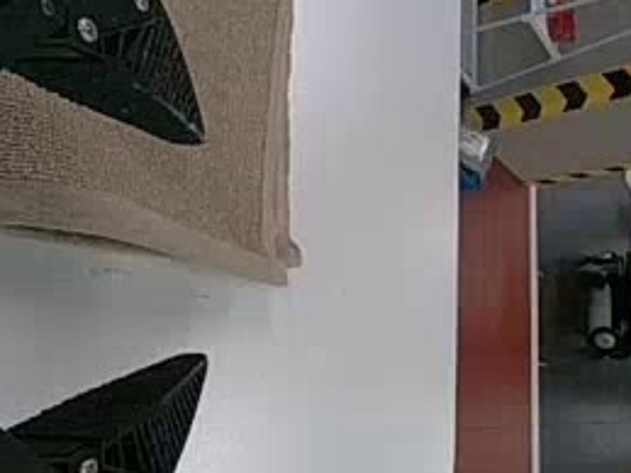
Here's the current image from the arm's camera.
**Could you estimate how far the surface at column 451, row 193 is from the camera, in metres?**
0.504 m

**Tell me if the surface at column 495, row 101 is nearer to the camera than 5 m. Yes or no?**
yes

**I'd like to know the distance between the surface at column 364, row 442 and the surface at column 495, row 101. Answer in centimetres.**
218.3 cm

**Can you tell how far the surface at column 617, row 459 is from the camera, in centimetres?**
393.8 cm

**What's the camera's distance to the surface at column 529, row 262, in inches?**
114.6 in

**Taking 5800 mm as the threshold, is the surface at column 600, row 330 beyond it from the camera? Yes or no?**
no

